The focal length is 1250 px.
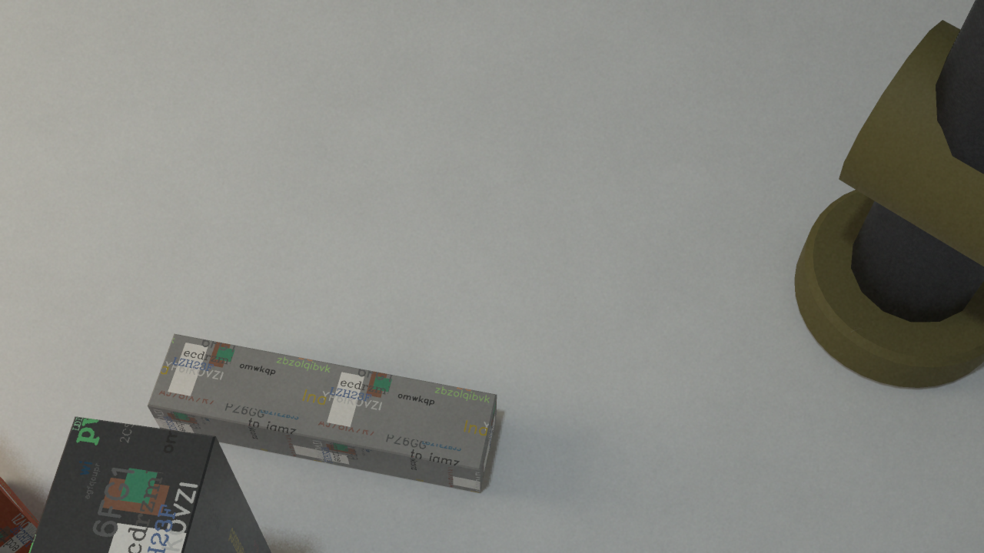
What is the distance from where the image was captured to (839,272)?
720 mm

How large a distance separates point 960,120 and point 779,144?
0.784 ft

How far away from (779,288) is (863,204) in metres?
0.07

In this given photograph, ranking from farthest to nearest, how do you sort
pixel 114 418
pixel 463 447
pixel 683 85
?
1. pixel 683 85
2. pixel 114 418
3. pixel 463 447

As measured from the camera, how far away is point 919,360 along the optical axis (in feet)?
2.27

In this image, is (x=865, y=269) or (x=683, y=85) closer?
(x=865, y=269)

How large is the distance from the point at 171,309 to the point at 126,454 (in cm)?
27.1

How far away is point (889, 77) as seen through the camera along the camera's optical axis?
835mm

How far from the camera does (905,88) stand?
0.59 m

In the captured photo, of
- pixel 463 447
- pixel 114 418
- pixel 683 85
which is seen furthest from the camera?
pixel 683 85

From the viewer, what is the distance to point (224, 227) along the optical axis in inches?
30.43

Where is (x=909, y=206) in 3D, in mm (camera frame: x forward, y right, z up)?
(614, 205, 35)

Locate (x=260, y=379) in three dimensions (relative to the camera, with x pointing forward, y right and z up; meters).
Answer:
(0.682, -0.127, -0.056)

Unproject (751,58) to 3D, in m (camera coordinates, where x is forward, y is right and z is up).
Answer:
(0.843, 0.175, 0.147)

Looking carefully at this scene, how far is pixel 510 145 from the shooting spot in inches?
31.71

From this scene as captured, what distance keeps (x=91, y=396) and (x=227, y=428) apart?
0.09 metres

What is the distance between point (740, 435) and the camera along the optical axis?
707 millimetres

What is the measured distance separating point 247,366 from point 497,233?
18.0 cm

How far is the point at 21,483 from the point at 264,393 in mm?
145

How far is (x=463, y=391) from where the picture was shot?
2.229 ft

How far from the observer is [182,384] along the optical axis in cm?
68.0

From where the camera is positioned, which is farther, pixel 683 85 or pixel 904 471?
pixel 683 85
